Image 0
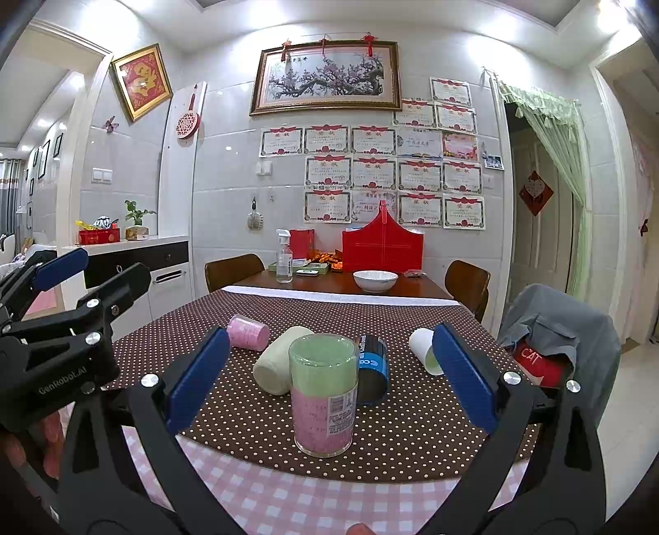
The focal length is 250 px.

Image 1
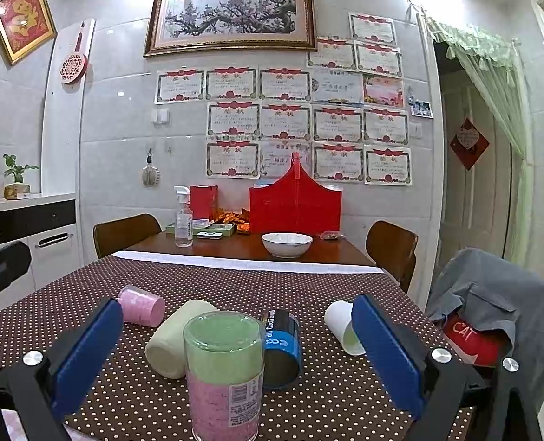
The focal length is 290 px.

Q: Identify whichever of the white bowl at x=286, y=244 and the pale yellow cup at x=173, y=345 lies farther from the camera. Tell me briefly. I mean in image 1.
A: It would be the white bowl.
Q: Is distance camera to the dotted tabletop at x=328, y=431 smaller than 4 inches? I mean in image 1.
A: No
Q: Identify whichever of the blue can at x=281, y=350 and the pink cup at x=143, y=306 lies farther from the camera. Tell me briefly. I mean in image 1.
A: I think the pink cup.
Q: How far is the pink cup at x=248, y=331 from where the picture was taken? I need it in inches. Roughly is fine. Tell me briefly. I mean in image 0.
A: Looks like 17 inches.
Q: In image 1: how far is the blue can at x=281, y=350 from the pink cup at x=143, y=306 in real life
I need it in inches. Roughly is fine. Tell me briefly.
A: 10 inches or so.
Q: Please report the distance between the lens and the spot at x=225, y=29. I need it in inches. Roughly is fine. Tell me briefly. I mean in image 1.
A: Estimated at 52 inches.
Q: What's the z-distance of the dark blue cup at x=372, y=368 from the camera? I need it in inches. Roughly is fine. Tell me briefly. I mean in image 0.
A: 12 inches from the camera.
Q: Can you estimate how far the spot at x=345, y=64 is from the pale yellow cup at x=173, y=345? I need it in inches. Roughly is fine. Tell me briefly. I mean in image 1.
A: Estimated: 61 inches.
